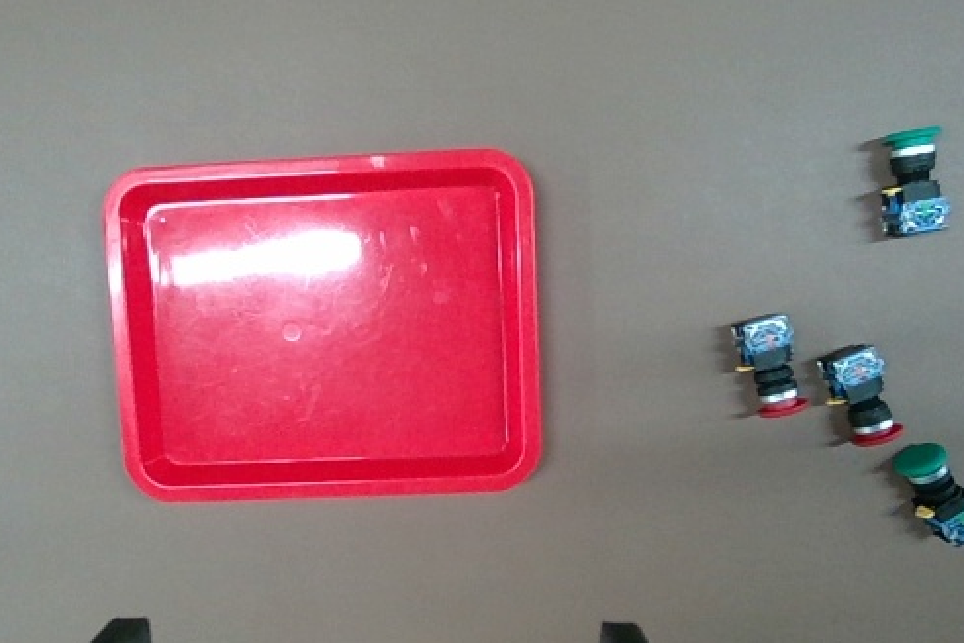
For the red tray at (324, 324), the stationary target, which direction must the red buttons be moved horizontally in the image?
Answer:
left
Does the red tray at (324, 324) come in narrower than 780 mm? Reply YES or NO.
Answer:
YES.
